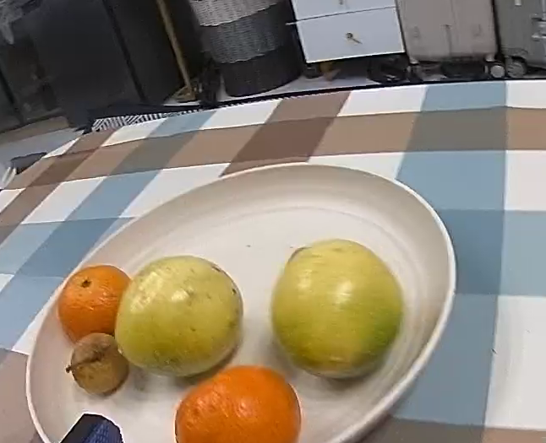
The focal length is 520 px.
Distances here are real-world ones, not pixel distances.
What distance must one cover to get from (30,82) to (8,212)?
2.46 meters

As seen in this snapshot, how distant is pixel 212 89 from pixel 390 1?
0.88 meters

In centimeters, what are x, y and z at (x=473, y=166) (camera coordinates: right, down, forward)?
(12.7, -3.7, 31.4)

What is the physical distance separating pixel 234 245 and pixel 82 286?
0.309ft

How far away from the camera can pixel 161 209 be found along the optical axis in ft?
1.05

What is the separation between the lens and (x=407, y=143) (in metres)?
0.36

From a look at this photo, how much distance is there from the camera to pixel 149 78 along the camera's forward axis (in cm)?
222.8

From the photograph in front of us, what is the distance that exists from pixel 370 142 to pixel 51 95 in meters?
2.62

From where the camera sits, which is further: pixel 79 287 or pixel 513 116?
pixel 513 116

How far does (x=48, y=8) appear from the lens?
209.8cm

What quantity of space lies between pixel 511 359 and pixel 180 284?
140 millimetres

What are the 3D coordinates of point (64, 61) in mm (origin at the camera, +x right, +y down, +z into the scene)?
(-1002, -777, 2258)

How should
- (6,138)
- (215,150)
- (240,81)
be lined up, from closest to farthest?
(215,150) < (240,81) < (6,138)

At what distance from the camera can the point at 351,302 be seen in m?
0.18

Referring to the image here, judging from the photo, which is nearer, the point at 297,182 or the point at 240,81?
the point at 297,182

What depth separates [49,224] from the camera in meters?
0.44

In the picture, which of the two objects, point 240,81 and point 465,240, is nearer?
point 465,240

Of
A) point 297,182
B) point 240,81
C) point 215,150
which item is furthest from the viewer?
point 240,81

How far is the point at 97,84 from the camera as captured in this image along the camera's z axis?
7.495 ft

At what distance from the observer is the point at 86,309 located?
0.817 feet

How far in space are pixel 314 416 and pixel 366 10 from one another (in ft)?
5.83

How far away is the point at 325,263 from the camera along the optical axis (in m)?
0.19

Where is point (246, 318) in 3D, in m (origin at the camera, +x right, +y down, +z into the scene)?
(-0.013, 0.048, 0.253)
